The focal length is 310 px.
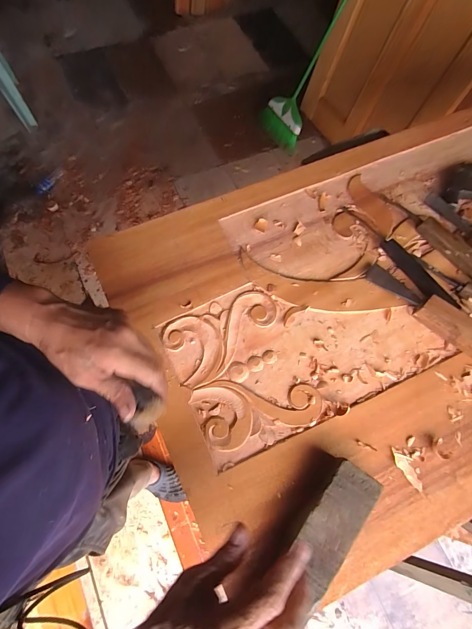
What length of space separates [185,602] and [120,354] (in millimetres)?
222

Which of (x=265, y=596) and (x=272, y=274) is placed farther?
(x=272, y=274)

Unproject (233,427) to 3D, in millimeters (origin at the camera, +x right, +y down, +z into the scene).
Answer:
(-3, 157, 410)

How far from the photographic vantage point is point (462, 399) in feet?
1.432

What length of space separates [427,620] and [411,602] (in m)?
0.066

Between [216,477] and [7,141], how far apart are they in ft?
7.561

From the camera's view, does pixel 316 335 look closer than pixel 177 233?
Yes

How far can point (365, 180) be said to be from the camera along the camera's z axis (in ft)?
1.966

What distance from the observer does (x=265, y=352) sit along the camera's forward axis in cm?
45.8

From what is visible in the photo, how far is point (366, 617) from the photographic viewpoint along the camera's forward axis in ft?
3.263

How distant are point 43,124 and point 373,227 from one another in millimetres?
1966

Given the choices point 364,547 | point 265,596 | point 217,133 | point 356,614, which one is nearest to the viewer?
point 265,596

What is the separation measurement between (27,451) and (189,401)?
0.208m

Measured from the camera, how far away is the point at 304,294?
49.3cm

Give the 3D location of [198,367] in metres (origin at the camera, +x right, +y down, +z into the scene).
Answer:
(-0.055, 0.081, 0.443)

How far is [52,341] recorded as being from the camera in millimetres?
305

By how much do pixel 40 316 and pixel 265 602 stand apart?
1.051ft

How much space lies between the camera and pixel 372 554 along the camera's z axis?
354 millimetres

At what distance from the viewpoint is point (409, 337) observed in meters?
0.477

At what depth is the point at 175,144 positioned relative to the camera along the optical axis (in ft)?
6.177

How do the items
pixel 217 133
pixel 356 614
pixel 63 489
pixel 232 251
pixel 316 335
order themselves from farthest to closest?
pixel 217 133 > pixel 356 614 > pixel 232 251 > pixel 316 335 > pixel 63 489

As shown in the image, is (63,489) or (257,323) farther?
(257,323)

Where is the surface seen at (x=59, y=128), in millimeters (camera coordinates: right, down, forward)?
(-972, -995, 1803)
